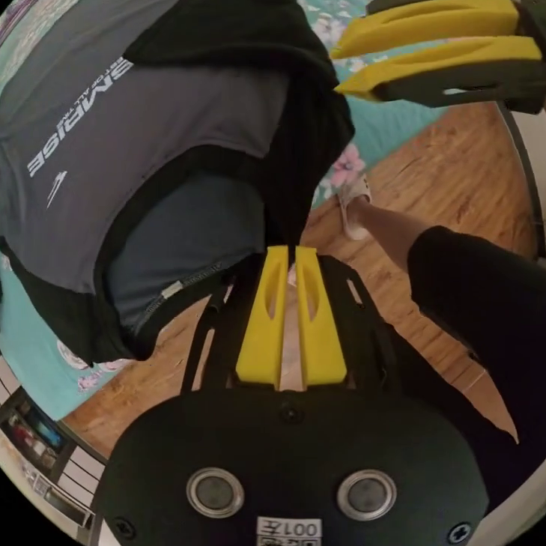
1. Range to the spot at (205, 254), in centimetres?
25.1
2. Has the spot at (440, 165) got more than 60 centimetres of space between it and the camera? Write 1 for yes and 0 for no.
1
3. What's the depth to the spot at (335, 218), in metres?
1.149
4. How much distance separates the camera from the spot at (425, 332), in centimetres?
138.8
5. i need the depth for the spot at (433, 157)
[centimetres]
99.5
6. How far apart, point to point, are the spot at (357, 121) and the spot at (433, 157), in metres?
1.352
